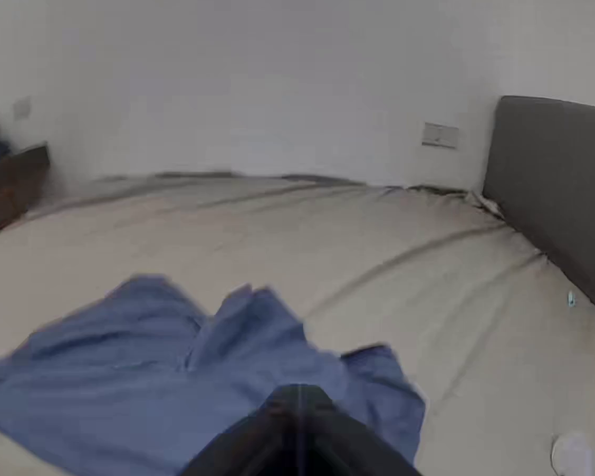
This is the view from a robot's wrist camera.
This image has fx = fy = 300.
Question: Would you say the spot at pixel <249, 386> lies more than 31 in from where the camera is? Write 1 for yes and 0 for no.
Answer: 0

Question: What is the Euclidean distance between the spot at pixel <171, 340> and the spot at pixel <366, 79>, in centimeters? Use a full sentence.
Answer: The spot at pixel <171, 340> and the spot at pixel <366, 79> are 116.5 cm apart.

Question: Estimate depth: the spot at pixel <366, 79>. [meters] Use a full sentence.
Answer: In this image, the depth of the spot at pixel <366, 79> is roughly 1.114 m.

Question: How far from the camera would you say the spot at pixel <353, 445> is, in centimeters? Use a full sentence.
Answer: The spot at pixel <353, 445> has a depth from the camera of 6.7 cm.

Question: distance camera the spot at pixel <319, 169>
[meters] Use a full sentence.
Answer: The spot at pixel <319, 169> sits 1.292 m from the camera.

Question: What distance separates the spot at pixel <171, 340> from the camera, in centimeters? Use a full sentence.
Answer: From where the picture was taken, the spot at pixel <171, 340> is about 44.0 cm away.

